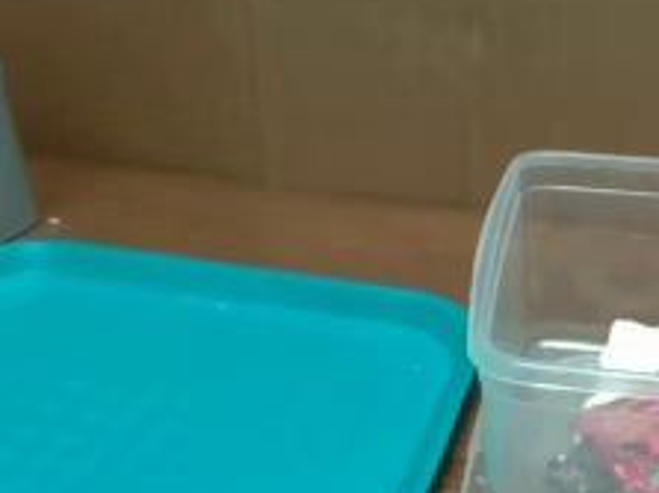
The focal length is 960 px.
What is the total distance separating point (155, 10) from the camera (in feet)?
2.19

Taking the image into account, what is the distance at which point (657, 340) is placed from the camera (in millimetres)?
418

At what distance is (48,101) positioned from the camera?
73.6 centimetres

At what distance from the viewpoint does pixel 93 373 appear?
1.543ft

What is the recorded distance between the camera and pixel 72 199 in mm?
681

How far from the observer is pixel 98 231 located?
2.076ft

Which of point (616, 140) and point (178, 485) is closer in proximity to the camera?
point (178, 485)

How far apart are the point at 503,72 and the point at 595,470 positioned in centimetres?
34.9

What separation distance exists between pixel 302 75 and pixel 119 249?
0.18 metres

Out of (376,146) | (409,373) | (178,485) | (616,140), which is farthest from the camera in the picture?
(376,146)

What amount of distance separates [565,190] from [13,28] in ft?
1.51

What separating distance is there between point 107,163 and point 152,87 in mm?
78

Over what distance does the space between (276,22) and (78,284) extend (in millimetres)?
215

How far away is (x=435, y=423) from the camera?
414 millimetres

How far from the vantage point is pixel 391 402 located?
0.44m

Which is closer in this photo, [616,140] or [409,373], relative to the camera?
[409,373]

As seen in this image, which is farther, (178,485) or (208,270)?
(208,270)

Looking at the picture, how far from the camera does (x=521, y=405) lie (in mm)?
292

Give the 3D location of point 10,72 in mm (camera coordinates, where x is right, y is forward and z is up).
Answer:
(-229, 737, 127)

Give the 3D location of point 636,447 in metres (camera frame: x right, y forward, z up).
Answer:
(0.096, 0.288, -0.063)

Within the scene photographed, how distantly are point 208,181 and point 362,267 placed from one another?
17.8 centimetres

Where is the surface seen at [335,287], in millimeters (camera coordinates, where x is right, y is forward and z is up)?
(5, 510, -22)

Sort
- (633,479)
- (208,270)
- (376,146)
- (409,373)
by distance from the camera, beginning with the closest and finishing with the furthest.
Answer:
(633,479) < (409,373) < (208,270) < (376,146)
